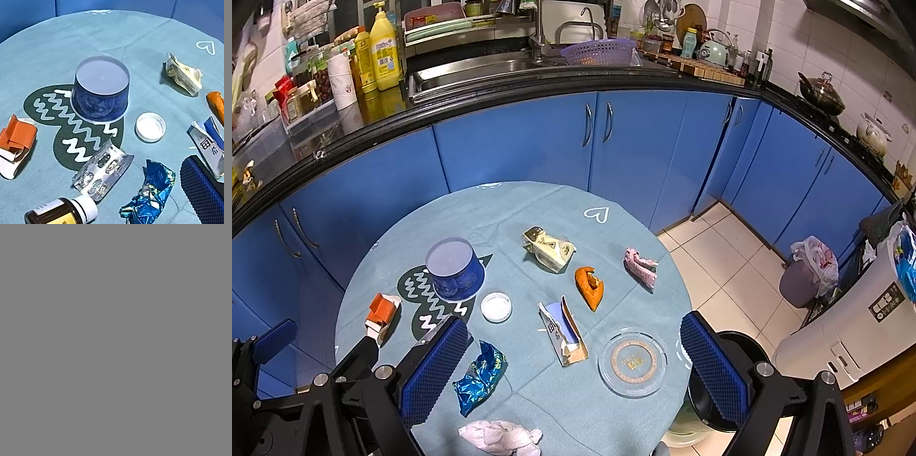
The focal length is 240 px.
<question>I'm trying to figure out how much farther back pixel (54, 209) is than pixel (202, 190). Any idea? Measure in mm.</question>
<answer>Approx. 123 mm</answer>
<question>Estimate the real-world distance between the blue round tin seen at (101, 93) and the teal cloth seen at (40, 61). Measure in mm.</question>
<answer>Approx. 153 mm</answer>
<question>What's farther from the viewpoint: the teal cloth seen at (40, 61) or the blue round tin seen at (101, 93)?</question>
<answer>The teal cloth</answer>
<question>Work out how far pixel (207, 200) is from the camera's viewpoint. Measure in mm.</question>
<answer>Approx. 90 mm</answer>
